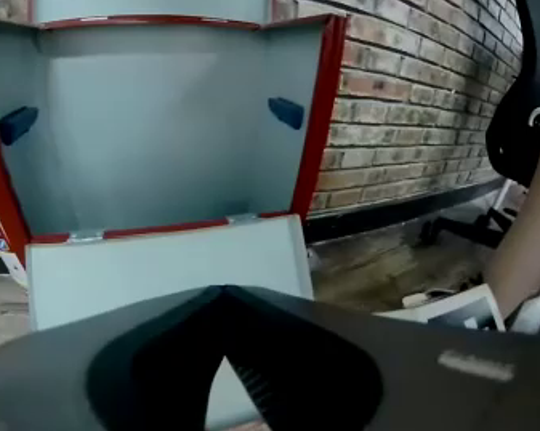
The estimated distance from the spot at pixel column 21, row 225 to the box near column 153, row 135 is 0.227 m.
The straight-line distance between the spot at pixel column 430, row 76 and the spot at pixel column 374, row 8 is 0.282 m.
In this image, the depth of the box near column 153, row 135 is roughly 0.328 m.
